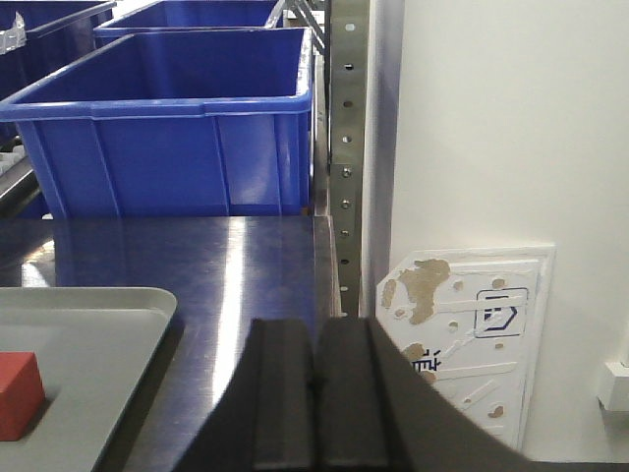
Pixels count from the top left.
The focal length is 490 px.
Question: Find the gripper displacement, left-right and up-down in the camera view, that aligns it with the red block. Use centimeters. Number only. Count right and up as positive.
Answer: -16.1, -11.3

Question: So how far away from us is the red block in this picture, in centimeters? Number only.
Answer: 27.8

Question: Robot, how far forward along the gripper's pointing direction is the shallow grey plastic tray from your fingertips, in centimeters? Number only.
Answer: 20.8

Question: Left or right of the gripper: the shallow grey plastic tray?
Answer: left

